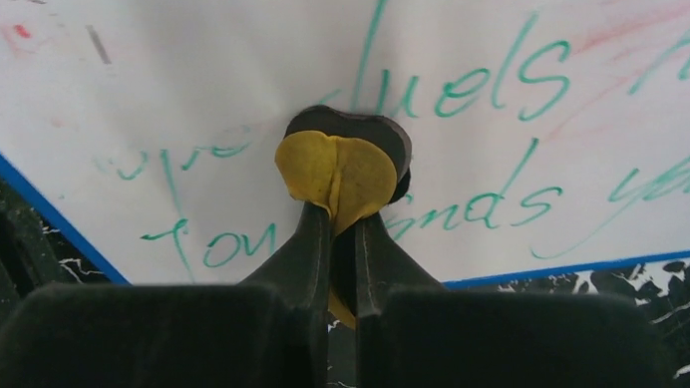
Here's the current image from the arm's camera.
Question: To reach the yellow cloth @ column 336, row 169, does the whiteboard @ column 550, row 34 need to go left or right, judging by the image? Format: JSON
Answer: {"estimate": "left"}

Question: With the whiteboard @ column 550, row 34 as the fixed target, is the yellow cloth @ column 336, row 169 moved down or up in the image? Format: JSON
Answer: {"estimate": "up"}

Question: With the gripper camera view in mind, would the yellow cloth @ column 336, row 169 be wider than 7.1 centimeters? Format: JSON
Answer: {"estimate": false}

